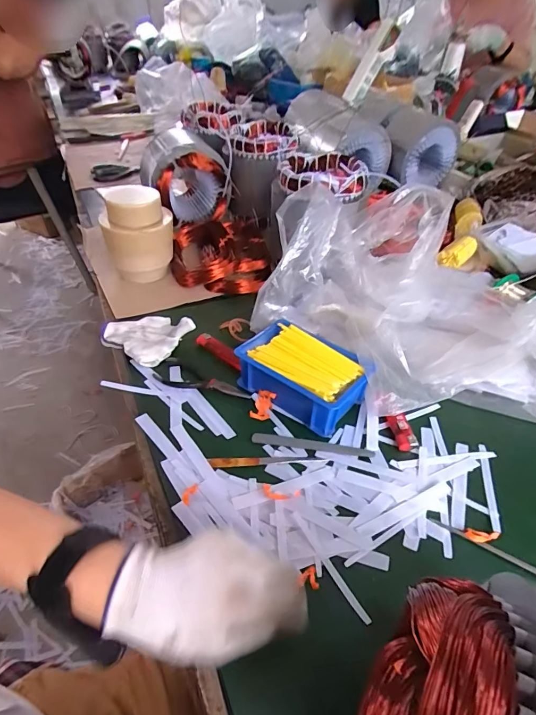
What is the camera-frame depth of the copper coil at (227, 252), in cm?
72.8
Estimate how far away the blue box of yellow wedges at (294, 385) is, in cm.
47.8
